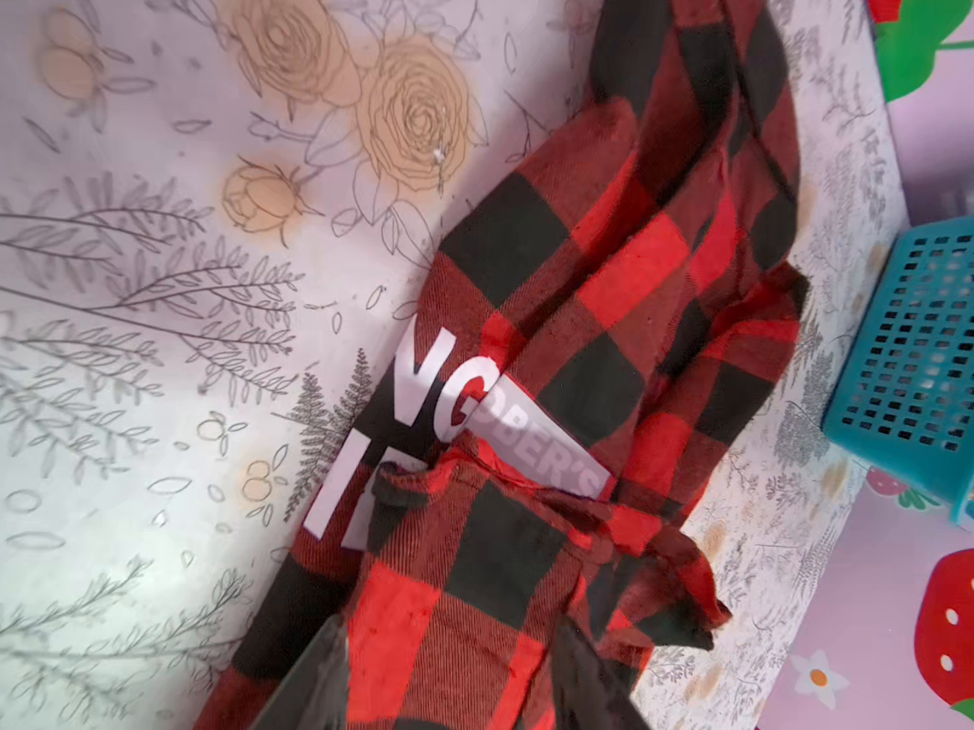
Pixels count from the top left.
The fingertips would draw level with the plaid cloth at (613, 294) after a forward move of 103 mm.
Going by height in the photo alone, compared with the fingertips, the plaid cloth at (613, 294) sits higher.
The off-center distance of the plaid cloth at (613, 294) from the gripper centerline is 63 mm to the right.
